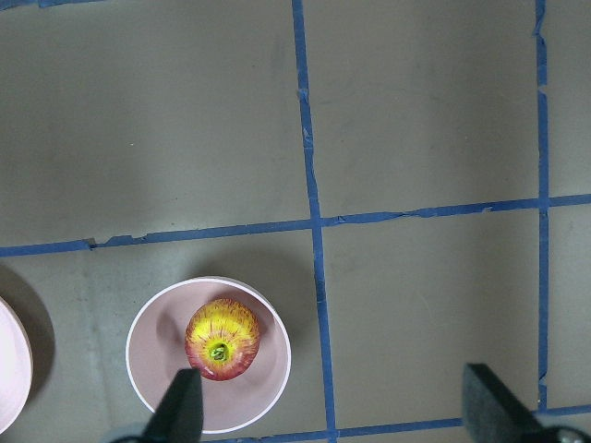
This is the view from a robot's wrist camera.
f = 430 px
The along-axis distance from the fingertips to the pink bowl at (235, 401) works out to 26.0 centimetres.
The Euclidean distance from the gripper fingertips to the apple is 24.5 centimetres.
Laterally, the pink bowl at (235, 401) lies away from the gripper tips by 7.6 centimetres left.
Going by the hand-eye camera, the hand must shift toward the pink bowl at (235, 401) down.
